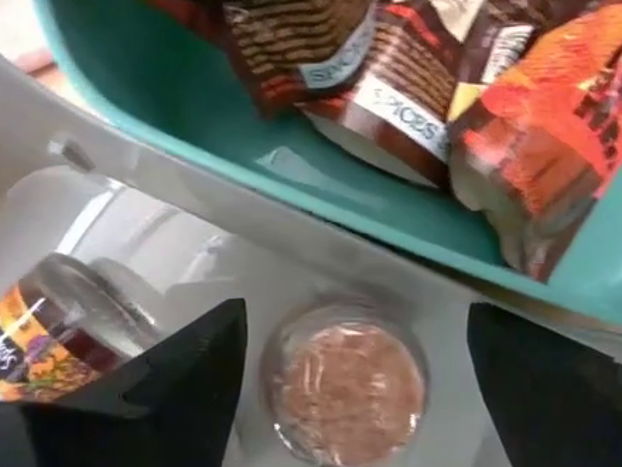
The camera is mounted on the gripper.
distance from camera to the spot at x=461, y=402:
0.16 metres
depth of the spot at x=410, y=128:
0.14 metres
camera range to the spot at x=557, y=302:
0.08 metres
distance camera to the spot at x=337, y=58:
0.13 metres
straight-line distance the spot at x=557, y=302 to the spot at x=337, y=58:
0.08 metres
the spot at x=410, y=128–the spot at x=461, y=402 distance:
0.10 metres
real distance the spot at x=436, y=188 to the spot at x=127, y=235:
0.10 metres
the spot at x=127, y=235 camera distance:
0.15 metres
